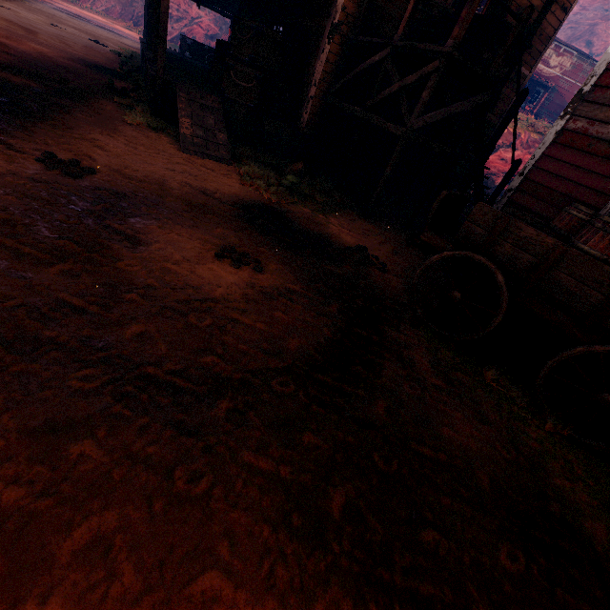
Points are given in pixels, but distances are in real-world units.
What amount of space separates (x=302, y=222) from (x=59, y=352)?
14.6 feet

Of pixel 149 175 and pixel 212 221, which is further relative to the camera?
pixel 149 175

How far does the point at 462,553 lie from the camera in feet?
6.56

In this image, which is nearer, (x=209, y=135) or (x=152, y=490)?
(x=152, y=490)

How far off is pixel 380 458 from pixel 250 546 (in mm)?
1121

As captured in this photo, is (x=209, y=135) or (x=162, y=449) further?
(x=209, y=135)

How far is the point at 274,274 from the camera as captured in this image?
393cm

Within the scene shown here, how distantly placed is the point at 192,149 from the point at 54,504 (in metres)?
6.87

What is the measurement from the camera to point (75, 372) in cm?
205

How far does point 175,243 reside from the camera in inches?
146

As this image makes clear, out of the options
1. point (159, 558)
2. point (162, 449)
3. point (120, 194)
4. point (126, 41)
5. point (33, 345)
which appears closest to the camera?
point (159, 558)

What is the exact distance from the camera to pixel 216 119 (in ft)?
24.6

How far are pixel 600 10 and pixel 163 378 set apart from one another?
95875 millimetres

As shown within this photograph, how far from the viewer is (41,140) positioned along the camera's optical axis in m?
4.62

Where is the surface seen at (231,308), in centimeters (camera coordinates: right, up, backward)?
(-76, -3, -312)

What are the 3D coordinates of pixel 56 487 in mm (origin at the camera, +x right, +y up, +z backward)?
(-1266, -931, -1556)

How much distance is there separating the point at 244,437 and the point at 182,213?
3.38 metres

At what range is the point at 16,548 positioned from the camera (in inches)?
53.1

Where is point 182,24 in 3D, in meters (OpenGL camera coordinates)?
(-15.25, 34.94, -37.97)

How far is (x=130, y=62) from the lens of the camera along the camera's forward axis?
13.3 m

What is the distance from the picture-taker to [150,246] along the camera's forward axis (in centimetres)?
347

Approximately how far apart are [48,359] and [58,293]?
0.72m

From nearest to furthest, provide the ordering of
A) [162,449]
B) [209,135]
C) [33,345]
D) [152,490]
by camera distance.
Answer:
[152,490], [162,449], [33,345], [209,135]
